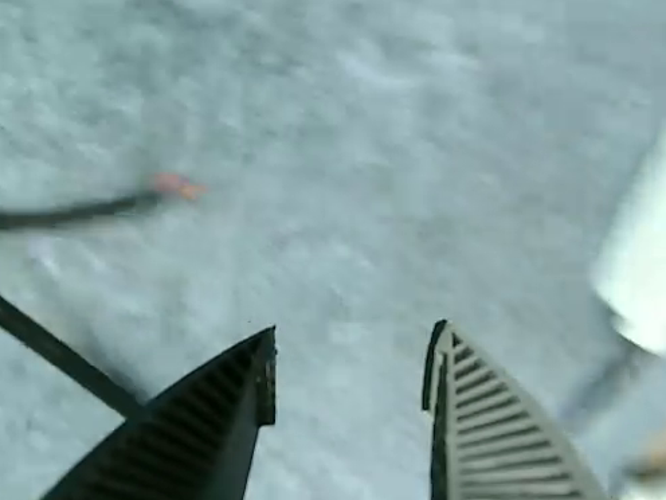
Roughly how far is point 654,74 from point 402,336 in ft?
0.296

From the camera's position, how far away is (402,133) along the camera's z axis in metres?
0.141

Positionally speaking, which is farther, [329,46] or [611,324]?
[611,324]

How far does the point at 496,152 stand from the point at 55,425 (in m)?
0.137

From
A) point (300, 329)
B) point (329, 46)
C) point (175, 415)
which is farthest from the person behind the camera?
point (300, 329)

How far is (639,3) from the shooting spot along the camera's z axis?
0.138 m

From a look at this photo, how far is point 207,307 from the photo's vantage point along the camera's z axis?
15.5cm

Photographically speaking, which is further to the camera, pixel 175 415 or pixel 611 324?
pixel 611 324

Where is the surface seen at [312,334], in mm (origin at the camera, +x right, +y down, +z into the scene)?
(-6, 23, 167)

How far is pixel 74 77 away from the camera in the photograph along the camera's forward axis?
117 millimetres

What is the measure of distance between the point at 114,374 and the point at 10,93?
0.078 meters

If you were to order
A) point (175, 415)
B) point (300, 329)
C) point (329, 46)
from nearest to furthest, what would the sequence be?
point (175, 415), point (329, 46), point (300, 329)

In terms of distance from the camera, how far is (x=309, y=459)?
195 mm

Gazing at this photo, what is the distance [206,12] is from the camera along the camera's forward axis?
0.382 ft

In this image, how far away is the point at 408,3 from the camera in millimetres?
125

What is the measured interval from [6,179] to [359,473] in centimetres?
14.2

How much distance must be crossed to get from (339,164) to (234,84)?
0.101 feet

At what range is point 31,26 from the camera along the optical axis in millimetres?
111

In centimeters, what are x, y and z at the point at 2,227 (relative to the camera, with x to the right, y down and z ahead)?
(-7.3, -0.5, 13.2)

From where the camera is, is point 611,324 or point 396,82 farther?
point 611,324

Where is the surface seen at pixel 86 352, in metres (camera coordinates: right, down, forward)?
(-0.064, 0.027, 0.155)

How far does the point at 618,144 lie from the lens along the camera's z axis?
0.157 m

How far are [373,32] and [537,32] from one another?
0.037 meters
